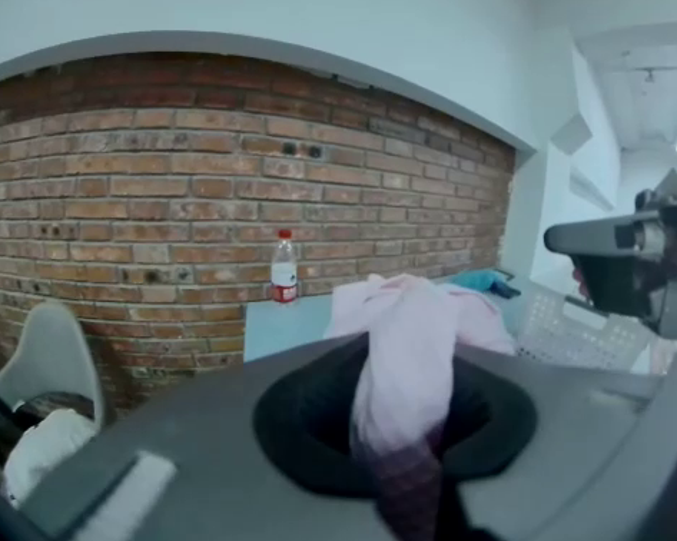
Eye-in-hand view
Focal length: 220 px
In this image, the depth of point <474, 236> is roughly 0.886 m.
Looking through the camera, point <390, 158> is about 0.626 m away.
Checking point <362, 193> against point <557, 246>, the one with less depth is point <557, 246>.
